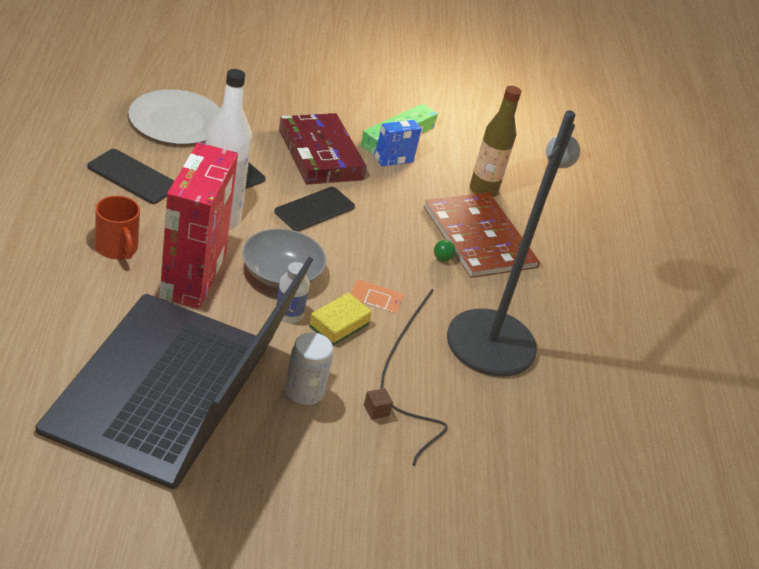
Depth estimate for the bowl seen at (279, 252), please. Give it in metres. Leave out the unit. Answer: 2.00
Depth estimate for the phone seen at (314, 208), please. Give it in metres. Leave out the unit. Answer: 2.11
Depth estimate for the spot at pixel (382, 138), please. Give it in metres. Leave out the unit. Answer: 2.23
